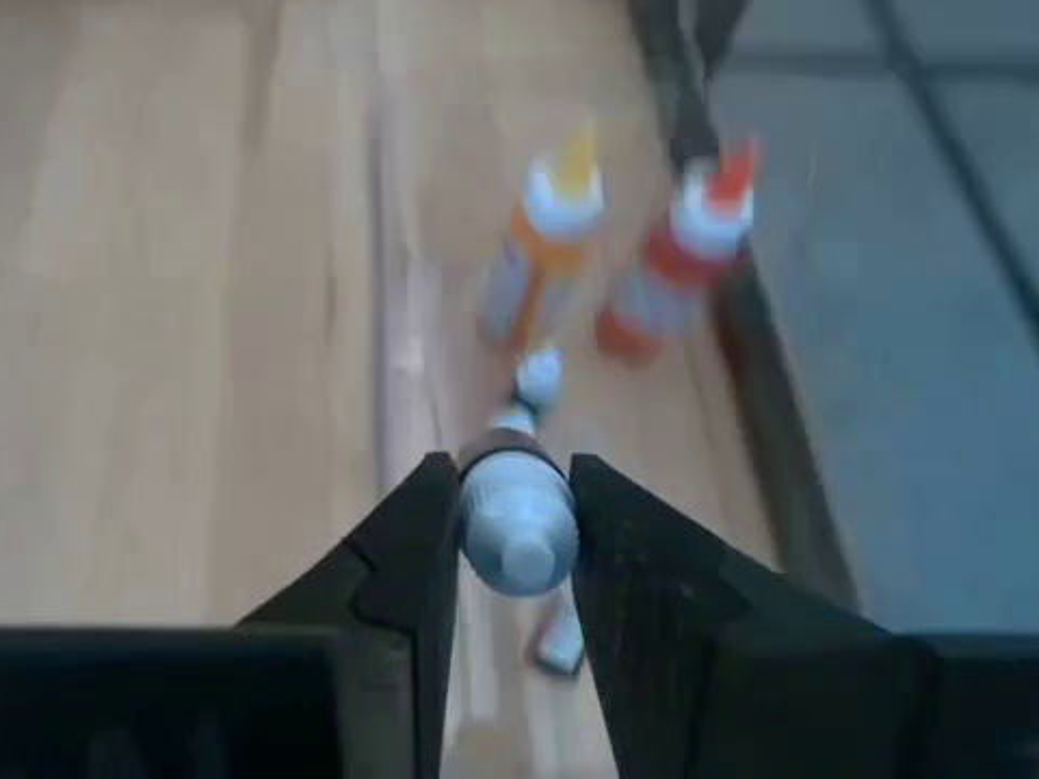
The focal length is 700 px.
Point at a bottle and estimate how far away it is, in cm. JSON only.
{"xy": [555, 217], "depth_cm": 24.7}
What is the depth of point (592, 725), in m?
0.260
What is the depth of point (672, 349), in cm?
33.3
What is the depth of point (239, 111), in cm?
36.7
